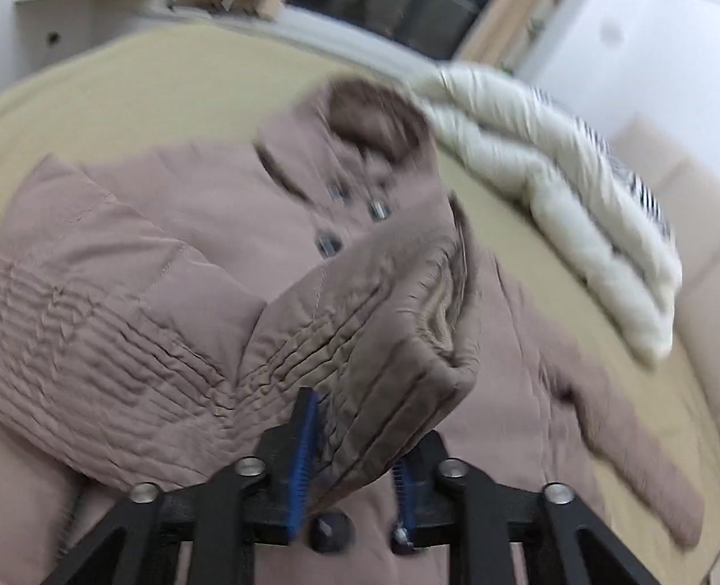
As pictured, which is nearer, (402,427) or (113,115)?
(402,427)

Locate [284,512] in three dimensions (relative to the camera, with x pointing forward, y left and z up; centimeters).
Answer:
(6.0, 1.5, -4.4)

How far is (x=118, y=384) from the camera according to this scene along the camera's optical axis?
0.11 metres

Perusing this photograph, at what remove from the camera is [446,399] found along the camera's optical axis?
74 millimetres

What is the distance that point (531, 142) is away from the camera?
78.7cm

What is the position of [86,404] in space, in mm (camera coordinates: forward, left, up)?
(99, 104, -40)

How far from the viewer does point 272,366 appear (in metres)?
0.13

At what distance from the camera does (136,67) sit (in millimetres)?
489

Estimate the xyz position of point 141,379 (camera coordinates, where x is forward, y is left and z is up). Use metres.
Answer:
(0.122, 0.090, -0.034)

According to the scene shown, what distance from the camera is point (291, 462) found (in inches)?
2.90

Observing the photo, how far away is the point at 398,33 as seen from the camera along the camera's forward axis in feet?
7.92

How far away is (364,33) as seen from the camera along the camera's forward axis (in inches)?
91.01

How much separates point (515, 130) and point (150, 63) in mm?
888

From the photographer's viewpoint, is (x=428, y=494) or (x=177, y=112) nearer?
(x=428, y=494)

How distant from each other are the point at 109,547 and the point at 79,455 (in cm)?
7.7

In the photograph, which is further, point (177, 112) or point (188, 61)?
point (188, 61)

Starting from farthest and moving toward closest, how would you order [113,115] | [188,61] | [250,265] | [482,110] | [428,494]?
[482,110] → [188,61] → [113,115] → [250,265] → [428,494]

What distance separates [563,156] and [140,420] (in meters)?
0.94

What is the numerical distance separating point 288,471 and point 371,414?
0.03m

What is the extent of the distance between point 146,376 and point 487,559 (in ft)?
0.45

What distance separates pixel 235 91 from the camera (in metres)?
0.52

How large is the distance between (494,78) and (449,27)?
91.91 inches

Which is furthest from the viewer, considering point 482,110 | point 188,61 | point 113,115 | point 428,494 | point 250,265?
point 482,110
